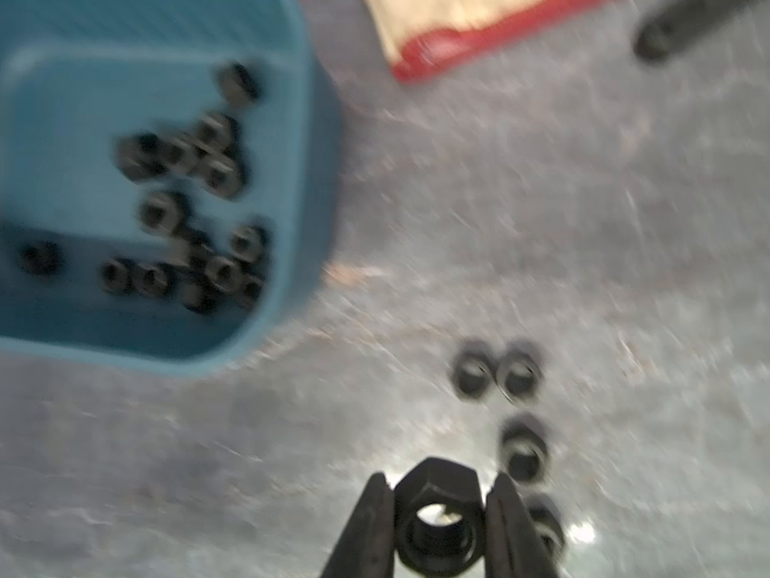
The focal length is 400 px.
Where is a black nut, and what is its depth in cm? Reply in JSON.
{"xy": [441, 528], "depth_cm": 8.5}
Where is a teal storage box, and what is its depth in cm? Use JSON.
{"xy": [43, 48], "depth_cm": 23.6}
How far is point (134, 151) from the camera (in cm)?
21.1
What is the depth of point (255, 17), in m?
0.192
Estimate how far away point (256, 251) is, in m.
0.213
